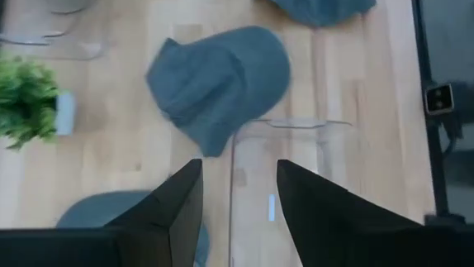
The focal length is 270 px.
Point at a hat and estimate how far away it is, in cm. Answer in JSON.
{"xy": [218, 77], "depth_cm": 38.8}
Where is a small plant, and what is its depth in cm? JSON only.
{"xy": [10, 106], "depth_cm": 30.6}
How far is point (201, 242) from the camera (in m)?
0.373
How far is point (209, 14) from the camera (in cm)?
47.1
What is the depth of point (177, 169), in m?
0.426
